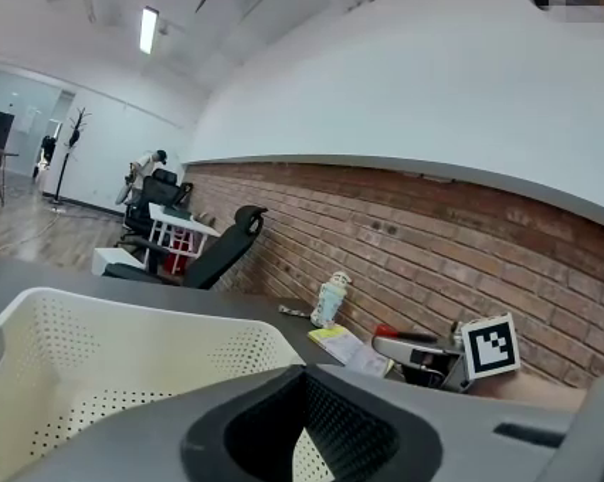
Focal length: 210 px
i need the depth for the spot at (494, 287)
I need it in inches. Just the number.
19.9
From this vantage point, how far off is the spot at (224, 369), in inches? Just the number.
12.3
What distance separates the spot at (264, 253) from the camera, in inches? Just the number.
52.2
depth from camera for the spot at (210, 418)
I need it in inches. Just the number.
2.3
the spot at (299, 264) vs the spot at (257, 189), which is further away
spot at (257, 189)
What's the distance from my viewpoint to the spot at (151, 248), in inches? Just the number.
47.0
how far the spot at (494, 287) from the spot at (299, 264)
I need it in inches. Just the number.
32.5
